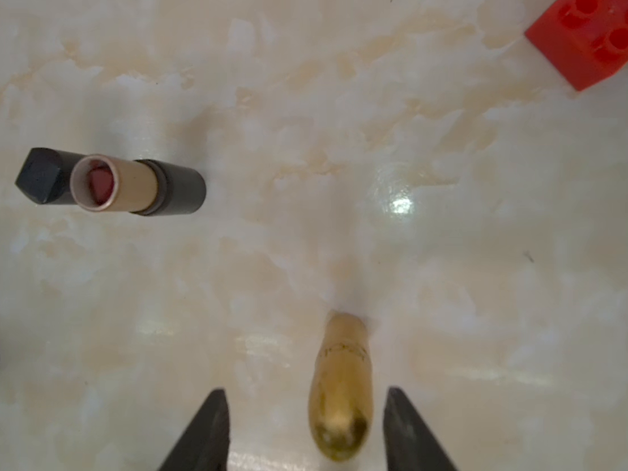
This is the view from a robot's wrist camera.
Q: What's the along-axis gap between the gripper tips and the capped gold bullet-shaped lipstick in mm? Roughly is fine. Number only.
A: 10
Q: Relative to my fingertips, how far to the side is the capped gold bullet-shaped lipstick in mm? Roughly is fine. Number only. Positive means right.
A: 9
